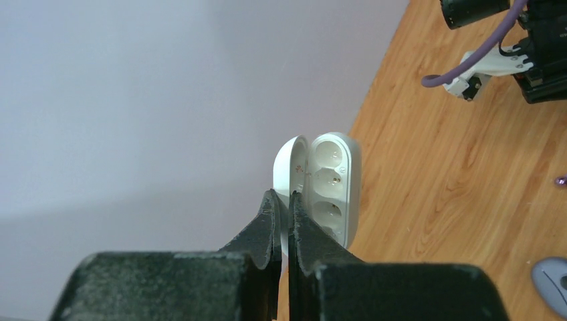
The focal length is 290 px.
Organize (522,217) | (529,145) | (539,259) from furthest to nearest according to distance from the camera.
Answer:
(529,145), (522,217), (539,259)

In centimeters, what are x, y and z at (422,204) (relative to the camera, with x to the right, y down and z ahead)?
(22.8, 7.1, 49.0)

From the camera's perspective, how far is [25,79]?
1.627 feet

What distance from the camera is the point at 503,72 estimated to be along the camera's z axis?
310 millimetres

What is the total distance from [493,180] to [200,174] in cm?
53.9

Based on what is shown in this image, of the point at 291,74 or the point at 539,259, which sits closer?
the point at 539,259

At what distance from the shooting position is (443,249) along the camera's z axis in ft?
1.417

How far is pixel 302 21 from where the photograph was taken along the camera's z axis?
665 mm

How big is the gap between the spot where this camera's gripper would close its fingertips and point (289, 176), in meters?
0.015

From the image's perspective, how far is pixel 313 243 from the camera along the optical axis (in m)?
0.083

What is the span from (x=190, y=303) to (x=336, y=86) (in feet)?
2.430

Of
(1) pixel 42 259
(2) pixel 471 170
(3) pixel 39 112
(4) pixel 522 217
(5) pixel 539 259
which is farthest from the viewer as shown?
(1) pixel 42 259

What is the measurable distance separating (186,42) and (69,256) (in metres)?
0.488

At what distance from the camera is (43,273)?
55.8 centimetres

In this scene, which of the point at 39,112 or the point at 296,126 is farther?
the point at 296,126

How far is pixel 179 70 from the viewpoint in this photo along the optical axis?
58.7 cm

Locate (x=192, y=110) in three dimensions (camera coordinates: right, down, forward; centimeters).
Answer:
(-20.4, -11.1, 61.1)

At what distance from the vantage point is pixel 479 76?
32.8cm

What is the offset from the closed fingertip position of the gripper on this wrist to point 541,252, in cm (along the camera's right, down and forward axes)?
(29.6, 8.6, 18.4)

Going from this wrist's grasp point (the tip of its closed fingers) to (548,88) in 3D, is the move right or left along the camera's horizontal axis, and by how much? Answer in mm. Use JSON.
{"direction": "right", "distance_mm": 264}

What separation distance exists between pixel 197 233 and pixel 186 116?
26.5cm

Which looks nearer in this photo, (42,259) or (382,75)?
(42,259)

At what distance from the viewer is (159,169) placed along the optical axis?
0.606 m

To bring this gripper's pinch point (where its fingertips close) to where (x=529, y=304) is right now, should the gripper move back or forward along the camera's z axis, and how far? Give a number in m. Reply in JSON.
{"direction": "forward", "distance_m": 0.175}

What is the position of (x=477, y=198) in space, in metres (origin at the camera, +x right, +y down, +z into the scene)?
(0.275, 0.051, 0.418)

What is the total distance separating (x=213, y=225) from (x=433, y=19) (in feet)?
2.266

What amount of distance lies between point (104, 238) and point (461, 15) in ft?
2.298
